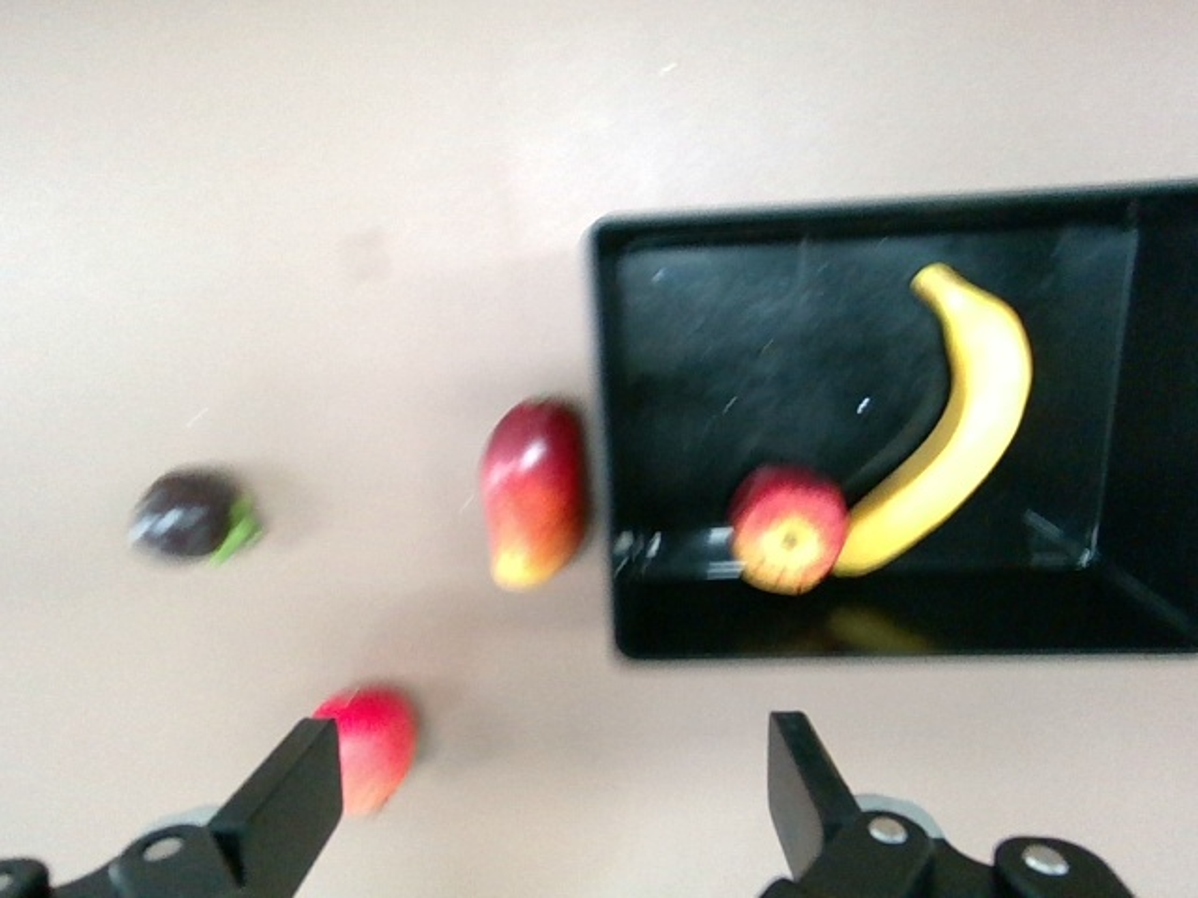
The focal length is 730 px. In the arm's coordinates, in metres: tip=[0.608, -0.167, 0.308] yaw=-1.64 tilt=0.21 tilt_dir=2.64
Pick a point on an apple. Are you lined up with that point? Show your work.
Apple: pixel (788, 513)
Where the gripper would land: (631, 419)
Gap right in the picture ≈ 0.092 m
Gap up in the picture ≈ -0.042 m
Picture right, in the arm's axes = (cos(yaw), sin(yaw)) = (cos(-1.64), sin(-1.64)) = (-0.069, -0.998)
Picture up, in the arm's axes = (-sin(yaw), cos(yaw)) = (0.998, -0.069)
Move = gap right × picture right + gap up × picture up = 0.092 × (-0.069, -0.998) + (-0.042) × (0.998, -0.069) = (-0.048, -0.089) m
Goal = tip + move = (0.608, -0.167) + (-0.048, -0.089) = (0.560, -0.256) m
Length of the move = √((-0.048)² + (-0.089)²) = 0.101 m
Lined up (within 0.02 m)? 0.101 ≥ 0.02, so no
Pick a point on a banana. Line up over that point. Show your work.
Banana: pixel (987, 347)
Where the gripper would land: (631, 419)
Gap right in the picture ≈ 0.207 m
Gap up in the picture ≈ 0.047 m
Picture right, in the arm's axes = (cos(yaw), sin(yaw)) = (cos(-1.64), sin(-1.64)) = (-0.069, -0.998)
Picture up, in the arm's axes = (-sin(yaw), cos(yaw)) = (0.998, -0.069)
Move = gap right × picture right + gap up × picture up = 0.207 × (-0.069, -0.998) + 0.047 × (0.998, -0.069) = (0.033, -0.210) m
Goal = tip + move = (0.608, -0.167) + (0.033, -0.210) = (0.641, -0.377) m
Length of the move = √(0.033² + (-0.210)²) = 0.213 m
Lined up already (within 0.02 m)? 0.213 ≥ 0.02, so no
